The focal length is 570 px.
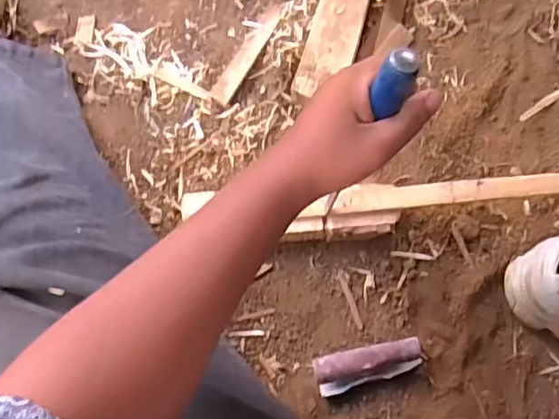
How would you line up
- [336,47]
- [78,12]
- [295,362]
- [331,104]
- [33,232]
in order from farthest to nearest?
[78,12]
[336,47]
[295,362]
[33,232]
[331,104]

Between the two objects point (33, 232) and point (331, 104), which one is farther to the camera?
point (33, 232)

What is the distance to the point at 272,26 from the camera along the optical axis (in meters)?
0.683

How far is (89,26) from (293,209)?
51.7 centimetres

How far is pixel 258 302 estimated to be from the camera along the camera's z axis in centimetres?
57.4

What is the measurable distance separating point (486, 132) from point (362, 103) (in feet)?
0.978

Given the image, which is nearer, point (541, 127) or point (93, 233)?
point (93, 233)

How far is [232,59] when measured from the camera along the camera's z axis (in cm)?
66.9

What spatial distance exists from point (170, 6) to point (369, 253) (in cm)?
41.2

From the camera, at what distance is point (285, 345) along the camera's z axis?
565 mm

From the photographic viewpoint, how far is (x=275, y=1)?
0.701 metres

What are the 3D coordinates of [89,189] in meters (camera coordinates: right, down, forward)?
(-0.174, -0.018, 0.541)

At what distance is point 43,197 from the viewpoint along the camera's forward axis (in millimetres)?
479

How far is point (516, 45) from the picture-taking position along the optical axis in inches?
25.58

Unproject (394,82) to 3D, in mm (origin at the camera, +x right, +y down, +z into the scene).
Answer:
(75, -82, 363)

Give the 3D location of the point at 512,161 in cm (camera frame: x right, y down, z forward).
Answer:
(25.9, -5.3, 61.5)

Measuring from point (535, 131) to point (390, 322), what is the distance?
27.2cm

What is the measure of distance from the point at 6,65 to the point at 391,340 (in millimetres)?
504

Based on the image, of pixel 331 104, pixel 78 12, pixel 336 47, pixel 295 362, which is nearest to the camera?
pixel 331 104

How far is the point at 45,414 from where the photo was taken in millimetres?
268

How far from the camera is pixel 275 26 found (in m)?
0.681

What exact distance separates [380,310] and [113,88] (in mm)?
414
